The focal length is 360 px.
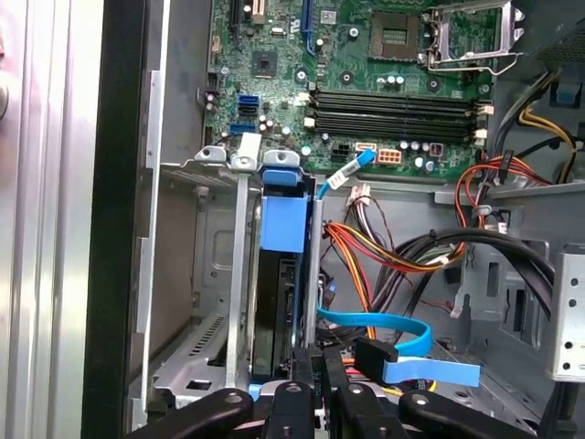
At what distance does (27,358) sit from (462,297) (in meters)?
0.400

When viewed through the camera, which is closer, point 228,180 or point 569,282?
point 569,282

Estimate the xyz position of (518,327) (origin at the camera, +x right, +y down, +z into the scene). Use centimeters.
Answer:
(19.9, 9.1, 31.5)

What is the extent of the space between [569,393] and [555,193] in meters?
0.116

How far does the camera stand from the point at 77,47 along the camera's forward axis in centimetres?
33.6

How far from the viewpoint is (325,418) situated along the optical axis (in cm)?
11.9

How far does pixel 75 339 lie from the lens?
0.346 m

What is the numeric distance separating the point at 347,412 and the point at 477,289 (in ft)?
0.717

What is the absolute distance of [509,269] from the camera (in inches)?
12.76

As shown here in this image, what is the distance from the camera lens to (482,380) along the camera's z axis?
266mm

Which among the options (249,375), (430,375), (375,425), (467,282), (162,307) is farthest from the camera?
(467,282)

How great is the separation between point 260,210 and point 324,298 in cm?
15.4

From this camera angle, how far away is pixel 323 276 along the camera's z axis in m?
0.319

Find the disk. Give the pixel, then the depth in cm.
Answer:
[281, 230], 17.8 cm

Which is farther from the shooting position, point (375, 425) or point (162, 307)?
point (162, 307)

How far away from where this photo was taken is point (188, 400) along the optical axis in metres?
0.179

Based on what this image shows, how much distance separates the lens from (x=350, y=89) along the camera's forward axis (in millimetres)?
317

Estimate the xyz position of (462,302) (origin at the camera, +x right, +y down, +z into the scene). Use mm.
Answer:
(131, 60, 278)
